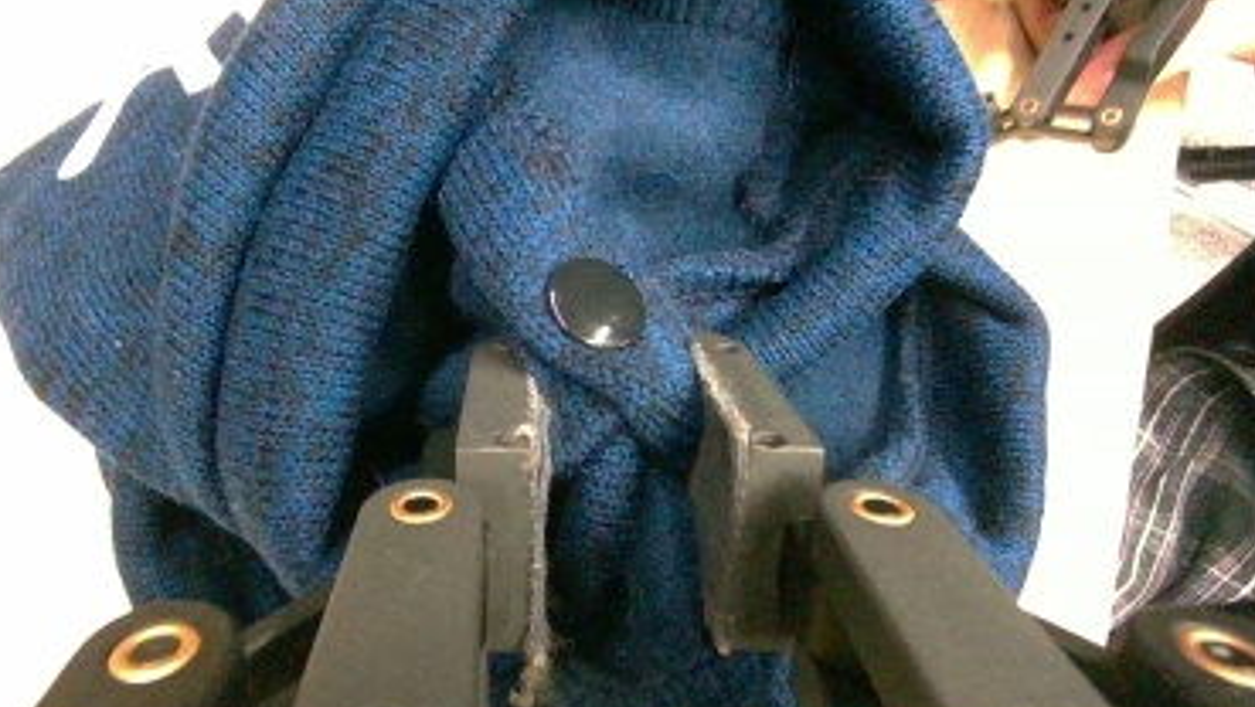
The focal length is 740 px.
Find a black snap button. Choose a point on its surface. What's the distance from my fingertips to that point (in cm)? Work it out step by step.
Where the fingertips would meet: at (604, 392), depth ≈ 11.4 cm
Black snap button: at (596, 304), depth ≈ 8.9 cm
Ahead = object depth − fingertip depth = 8.9 − 11.4 = -2.5 cm
Right of the fingertips ≈ -0.3 cm
Down from the fingertips ≈ -1.2 cm
Straight-line distance = √(ahead² + right² + down²) = √((-2.5)² + (-0.3)² + (-1.2)²) = 2.8 cm
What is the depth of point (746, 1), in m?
0.10
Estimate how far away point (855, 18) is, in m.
0.10
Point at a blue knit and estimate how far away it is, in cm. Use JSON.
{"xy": [331, 226], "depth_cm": 8.2}
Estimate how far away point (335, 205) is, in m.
0.08
